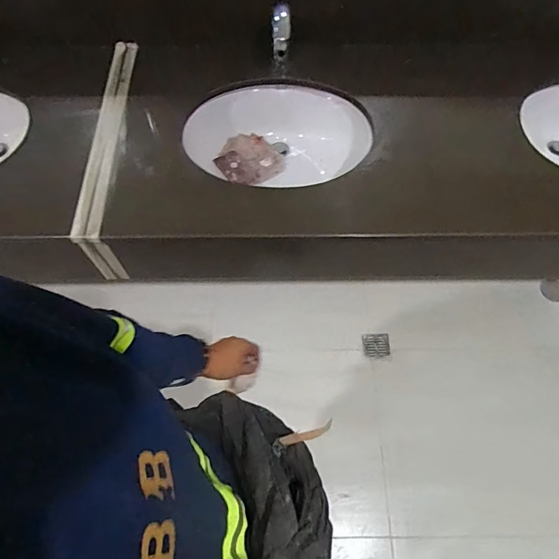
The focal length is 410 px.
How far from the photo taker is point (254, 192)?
34.45 inches

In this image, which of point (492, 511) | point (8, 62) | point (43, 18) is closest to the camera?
point (43, 18)

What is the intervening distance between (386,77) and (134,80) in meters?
0.73

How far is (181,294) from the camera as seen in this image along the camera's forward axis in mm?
1650

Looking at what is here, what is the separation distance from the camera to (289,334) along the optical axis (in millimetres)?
1611

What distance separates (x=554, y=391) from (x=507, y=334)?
243 mm

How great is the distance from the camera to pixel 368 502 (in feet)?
4.50

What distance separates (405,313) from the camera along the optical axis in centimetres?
161.5

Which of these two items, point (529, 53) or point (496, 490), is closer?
point (529, 53)

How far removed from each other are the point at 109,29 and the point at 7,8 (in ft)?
0.76

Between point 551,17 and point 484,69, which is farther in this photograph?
point 484,69

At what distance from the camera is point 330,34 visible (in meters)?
1.06

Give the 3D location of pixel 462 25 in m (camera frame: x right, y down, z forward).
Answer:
(0.480, -0.668, 1.083)

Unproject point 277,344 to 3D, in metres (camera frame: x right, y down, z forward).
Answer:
(-0.008, 0.251, 1.592)

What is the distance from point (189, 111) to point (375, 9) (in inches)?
20.54

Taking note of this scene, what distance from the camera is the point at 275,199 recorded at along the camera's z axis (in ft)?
2.85

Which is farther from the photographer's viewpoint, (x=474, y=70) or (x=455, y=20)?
(x=474, y=70)

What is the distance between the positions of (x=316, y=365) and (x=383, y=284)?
42.9 centimetres

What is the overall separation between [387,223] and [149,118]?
0.60 m

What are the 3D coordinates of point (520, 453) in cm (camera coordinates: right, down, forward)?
(81.4, 58.9, 139.5)

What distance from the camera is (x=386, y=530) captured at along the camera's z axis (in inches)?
51.91

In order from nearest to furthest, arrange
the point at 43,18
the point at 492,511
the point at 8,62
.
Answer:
1. the point at 43,18
2. the point at 8,62
3. the point at 492,511

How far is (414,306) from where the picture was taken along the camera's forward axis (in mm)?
1625
